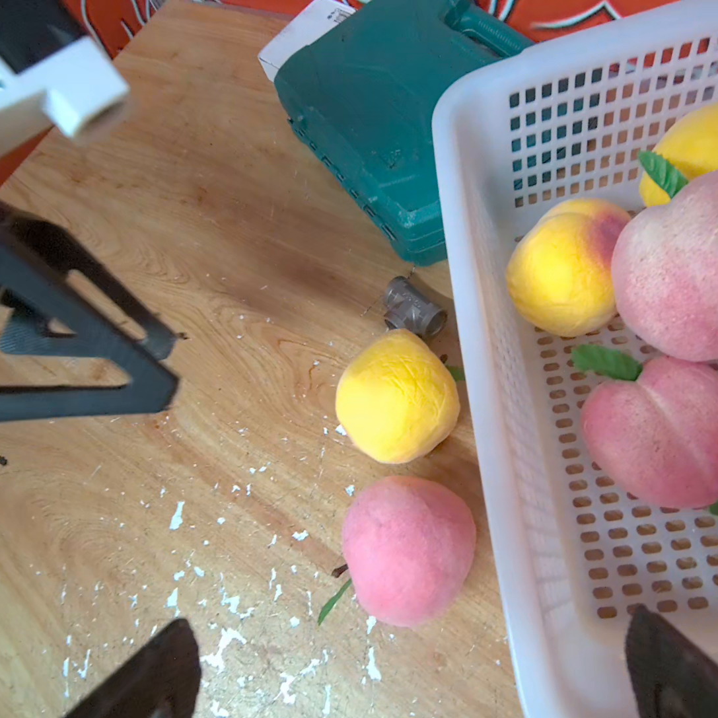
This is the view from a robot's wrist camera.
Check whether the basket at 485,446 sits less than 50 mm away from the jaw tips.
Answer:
no
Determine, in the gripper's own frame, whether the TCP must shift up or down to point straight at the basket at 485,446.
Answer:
down
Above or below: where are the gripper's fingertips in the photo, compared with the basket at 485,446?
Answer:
below
